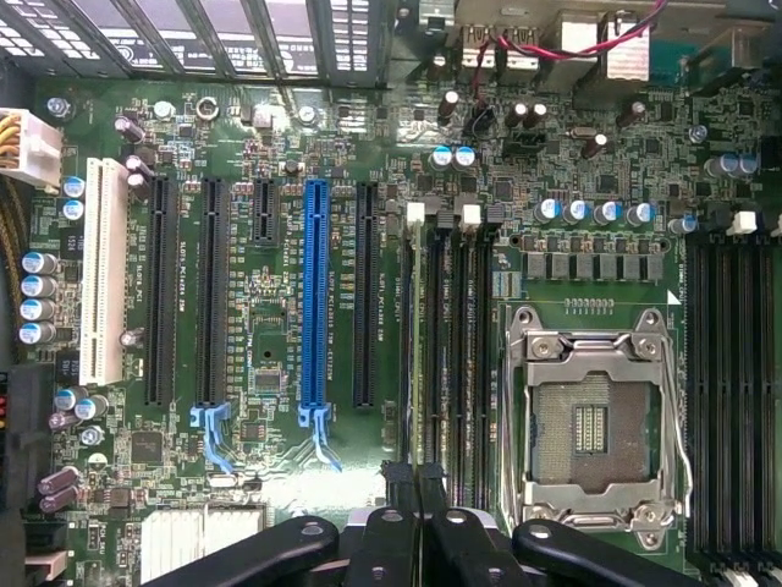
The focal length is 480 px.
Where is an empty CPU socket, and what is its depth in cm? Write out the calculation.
Position in the image: (593, 422)
Edge pixels: (595, 529), (598, 331)
Apparent size = sqrt((598 - 595)^2 + (529 - 331)^2) = 198 px
Actual size: about 8.2 cm
Distance = focal length * actual size / apparent size = 480 * 8.2 / 198 = 19.9 cm
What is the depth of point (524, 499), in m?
0.197
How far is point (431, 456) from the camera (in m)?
0.197
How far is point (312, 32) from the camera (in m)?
0.165
